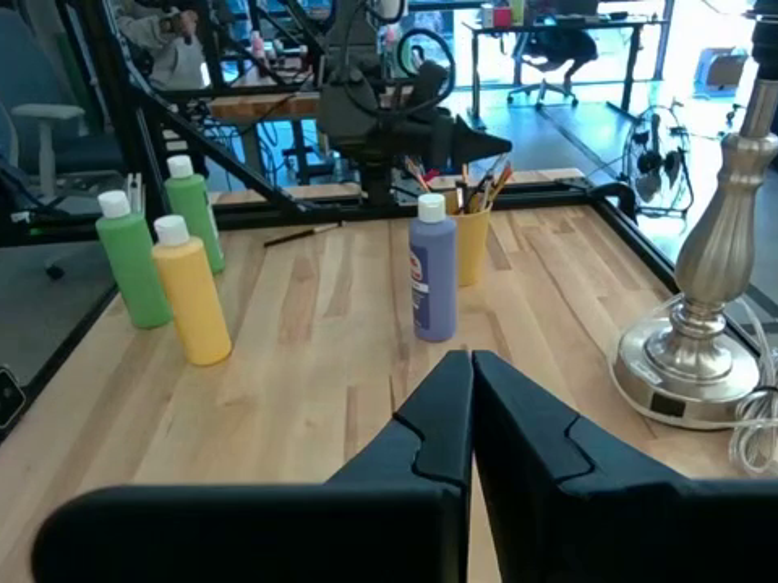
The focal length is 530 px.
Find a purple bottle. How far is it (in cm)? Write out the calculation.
Location: (435, 229)
Edges: (412, 268), (456, 268)
Apparent size = 456 - 412 = 44 px
Real size ≈ 4.6 cm
Distance = focal length × real size / apparent size = 530 × 4.6 / 44 = 55.4 cm
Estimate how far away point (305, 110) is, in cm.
166.3
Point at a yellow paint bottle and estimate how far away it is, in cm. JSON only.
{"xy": [179, 253], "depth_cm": 50.1}
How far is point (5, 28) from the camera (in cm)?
216.6
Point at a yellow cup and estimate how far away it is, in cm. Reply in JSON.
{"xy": [474, 224], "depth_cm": 64.2}
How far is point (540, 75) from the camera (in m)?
4.45
